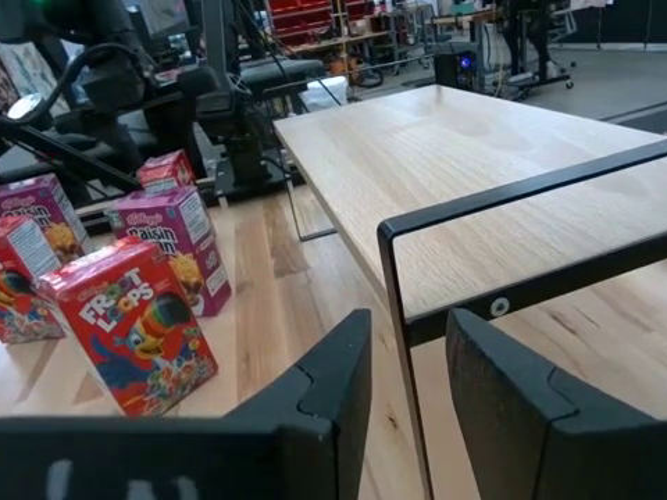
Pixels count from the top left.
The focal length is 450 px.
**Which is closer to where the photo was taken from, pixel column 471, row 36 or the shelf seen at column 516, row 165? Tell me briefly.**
The shelf seen at column 516, row 165 sits closer.

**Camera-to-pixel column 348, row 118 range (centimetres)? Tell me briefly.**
Pixel column 348, row 118 sits about 44.8cm away.

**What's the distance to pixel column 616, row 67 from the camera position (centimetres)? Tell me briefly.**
It's about 455.8cm away.

